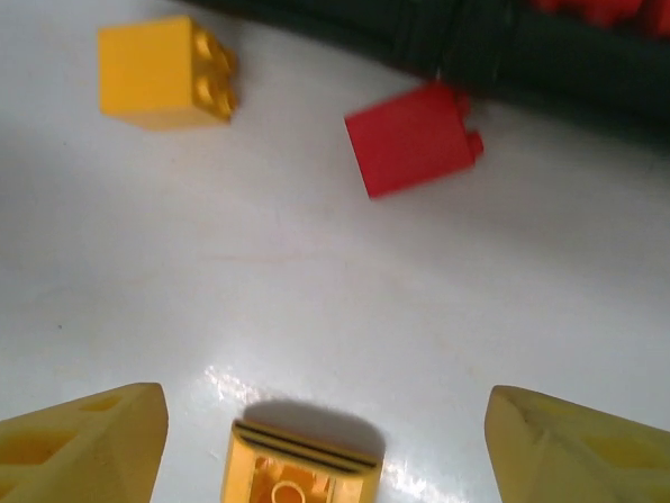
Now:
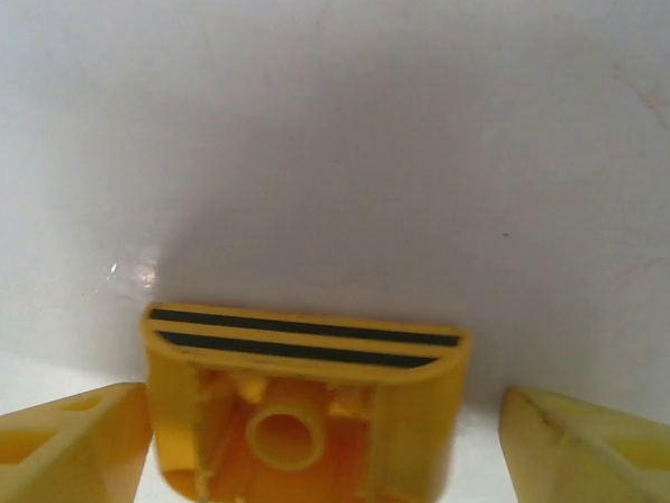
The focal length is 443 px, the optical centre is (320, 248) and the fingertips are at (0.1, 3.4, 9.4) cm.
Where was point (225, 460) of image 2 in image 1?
out of view
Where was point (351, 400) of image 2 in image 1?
[321, 485]
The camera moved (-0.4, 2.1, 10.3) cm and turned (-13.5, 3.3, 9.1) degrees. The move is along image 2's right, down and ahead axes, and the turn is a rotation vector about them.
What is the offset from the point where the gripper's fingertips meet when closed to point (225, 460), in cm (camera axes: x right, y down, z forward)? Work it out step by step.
Same point in image 1: out of view, so can't triangulate
Estimated depth ≈ 8.2 cm
Right of the camera = (x - centre x) * depth / focal length = (225 - 320) * 8.2 / 443 = -1.8 cm
Down from the camera = (y - centre y) * depth / focal length = (460 - 248) * 8.2 / 443 = 3.9 cm
From the fingertips = (right, down, depth) - fingertips = (-1.8, 3.9, 8.2) - (0.1, 3.4, 9.4) = (-1.9, 0.5, -1.2) cm
Between the fingers? yes
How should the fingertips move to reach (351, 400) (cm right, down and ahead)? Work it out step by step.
Same point in image 1: (321, 485)
Lens distortion: small, but the point shifts too little to triangulate reliably
Estimated depth ≈ 7.5 cm
Right of the camera = (x - centre x) * depth / focal length = (351 - 320) * 7.5 / 443 = 0.5 cm
Down from the camera = (y - centre y) * depth / focal length = (400 - 248) * 7.5 / 443 = 2.6 cm
From the fingertips = (right, down, depth) - fingertips = (0.5, 2.6, 7.5) - (0.1, 3.4, 9.4) = (0.4, -0.8, -1.9) cm
Between the fingers? maybe
